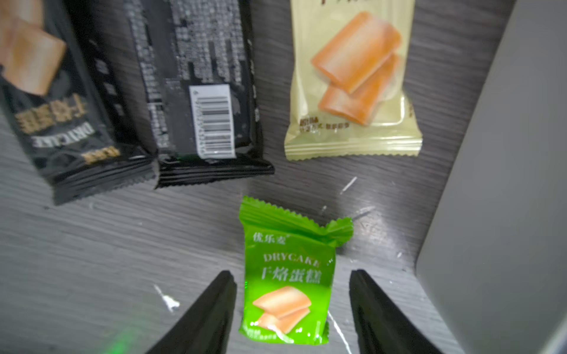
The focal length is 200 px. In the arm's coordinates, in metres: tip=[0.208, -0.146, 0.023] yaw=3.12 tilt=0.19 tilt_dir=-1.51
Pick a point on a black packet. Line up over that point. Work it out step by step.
Black packet: at (192, 36)
Where the gripper would land: (285, 284)
Gap right in the image: about -0.032 m
Gap up in the image: about 0.098 m
Image right, in the arm's axes = (cos(yaw), sin(yaw)) = (cos(3.12), sin(3.12)) = (-1.000, 0.022)
Image up, in the arm's axes = (-sin(yaw), cos(yaw)) = (-0.022, -1.000)
Move = gap right * image right + gap up * image up = -0.032 * (-1.000, 0.022) + 0.098 * (-0.022, -1.000) = (0.030, -0.099) m
Target = tip + move = (0.208, -0.146) + (0.030, -0.099) = (0.238, -0.245) m
Length of the move = sqrt(0.030^2 + (-0.099)^2) = 0.103 m
Lined up already (within 0.02 m)? 0.103 >= 0.02, so no
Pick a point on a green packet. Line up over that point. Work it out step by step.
Green packet: at (290, 247)
Where the gripper would land: (285, 284)
Gap right in the image: about 0.003 m
Gap up in the image: about 0.021 m
Image right, in the arm's axes = (cos(yaw), sin(yaw)) = (cos(3.12), sin(3.12)) = (-1.000, 0.022)
Image up, in the arm's axes = (-sin(yaw), cos(yaw)) = (-0.022, -1.000)
Move = gap right * image right + gap up * image up = 0.003 * (-1.000, 0.022) + 0.021 * (-0.022, -1.000) = (-0.003, -0.021) m
Target = tip + move = (0.208, -0.146) + (-0.003, -0.021) = (0.205, -0.167) m
Length of the move = sqrt((-0.003)^2 + (-0.021)^2) = 0.021 m
Lined up already (within 0.02 m)? 0.021 >= 0.02, so no
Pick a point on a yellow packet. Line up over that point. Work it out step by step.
Yellow packet: at (353, 116)
Where the gripper would land: (285, 284)
Gap right in the image: about 0.025 m
Gap up in the image: about 0.074 m
Image right, in the arm's axes = (cos(yaw), sin(yaw)) = (cos(3.12), sin(3.12)) = (-1.000, 0.022)
Image up, in the arm's axes = (-sin(yaw), cos(yaw)) = (-0.022, -1.000)
Move = gap right * image right + gap up * image up = 0.025 * (-1.000, 0.022) + 0.074 * (-0.022, -1.000) = (-0.027, -0.073) m
Target = tip + move = (0.208, -0.146) + (-0.027, -0.073) = (0.181, -0.219) m
Length of the move = sqrt((-0.027)^2 + (-0.073)^2) = 0.078 m
Lined up already (within 0.02 m)? 0.078 >= 0.02, so no
